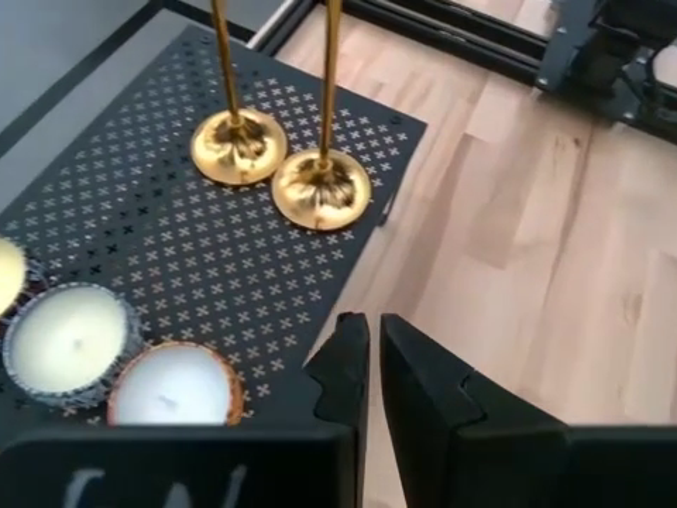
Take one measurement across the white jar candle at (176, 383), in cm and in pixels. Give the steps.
Physical size ≈ 5.8 cm
Edge pixels: (117, 383), (239, 383)
Size in pixels = 239 - 117 = 122 px
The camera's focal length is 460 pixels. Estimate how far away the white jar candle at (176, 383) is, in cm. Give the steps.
Depth = focal length · physical size / size in pixels = 460 · 5.8 / 122 = 21.9 cm
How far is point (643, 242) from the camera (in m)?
0.492
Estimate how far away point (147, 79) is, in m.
0.351
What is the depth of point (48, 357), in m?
0.223
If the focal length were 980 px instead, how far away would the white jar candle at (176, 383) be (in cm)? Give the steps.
Depth = focal length · physical size / size in pixels = 980 · 5.8 / 122 = 46.6 cm
